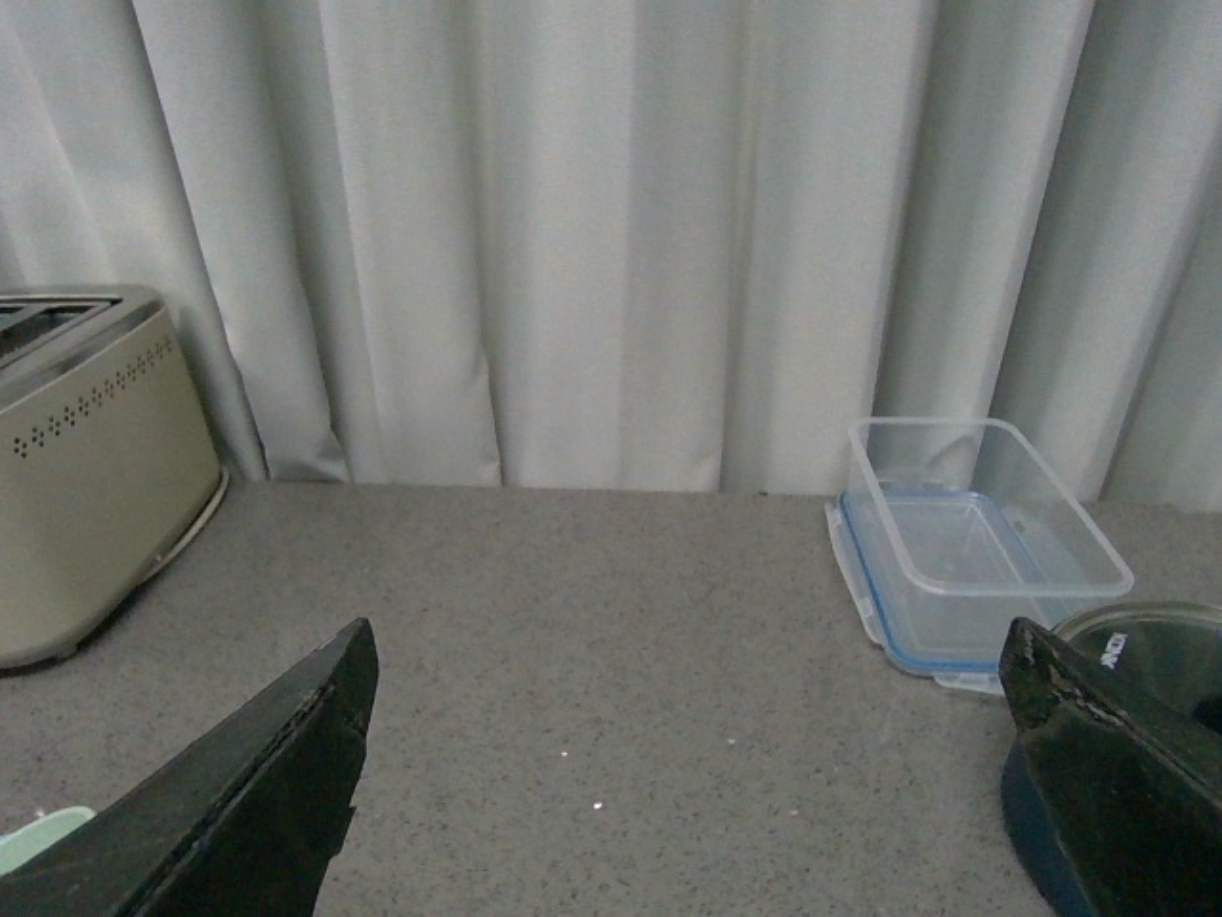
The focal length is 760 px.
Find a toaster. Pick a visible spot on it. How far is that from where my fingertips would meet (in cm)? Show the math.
Where the fingertips would meet: at (671, 639), depth ≈ 10.0 cm
Toaster: at (111, 472), depth ≈ 52.4 cm
Forward = object depth − fingertip depth = 52.4 − 10.0 = 42.4 cm
Right of the fingertips ≈ -35.5 cm
Down from the fingertips ≈ -1.9 cm
Distance = √(forward² + right² + down²) = √(42.4² + (-35.5)² + (-1.9)²) = 55.3 cm
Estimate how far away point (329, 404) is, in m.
0.658
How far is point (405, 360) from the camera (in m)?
0.612
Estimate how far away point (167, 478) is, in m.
0.584
